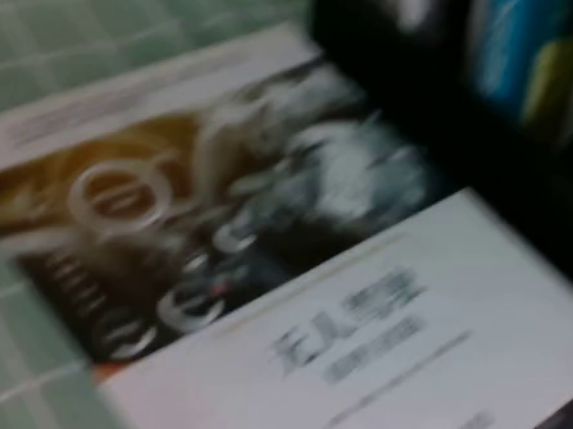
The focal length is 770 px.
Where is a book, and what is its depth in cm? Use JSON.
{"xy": [312, 325], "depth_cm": 32.9}
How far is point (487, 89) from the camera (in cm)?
36.3
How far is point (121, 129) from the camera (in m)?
0.375
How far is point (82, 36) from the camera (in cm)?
43.7
